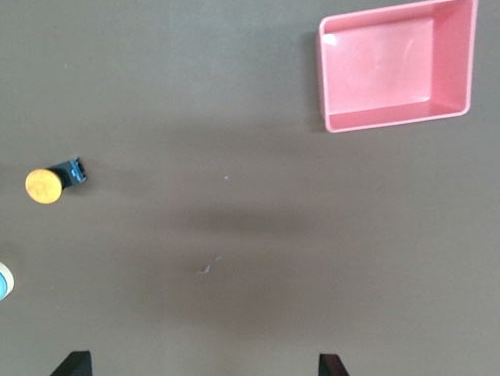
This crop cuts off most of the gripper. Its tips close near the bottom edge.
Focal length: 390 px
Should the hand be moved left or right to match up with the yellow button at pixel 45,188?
The answer is left.

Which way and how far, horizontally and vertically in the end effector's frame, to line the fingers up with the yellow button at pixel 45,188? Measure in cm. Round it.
The in-plane displacement from the gripper axis to the yellow button at pixel 45,188 amounts to 20 centimeters to the left and 7 centimeters up.

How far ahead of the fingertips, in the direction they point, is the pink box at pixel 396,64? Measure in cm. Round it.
About 30 centimeters, forward only.

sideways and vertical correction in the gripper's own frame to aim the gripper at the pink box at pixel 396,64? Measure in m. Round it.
In the gripper frame, pointing the fingers straight at the pink box at pixel 396,64 calls for a shift of 0.20 meters to the right and 0.21 meters up.

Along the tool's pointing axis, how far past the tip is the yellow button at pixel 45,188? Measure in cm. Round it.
About 27 centimeters.

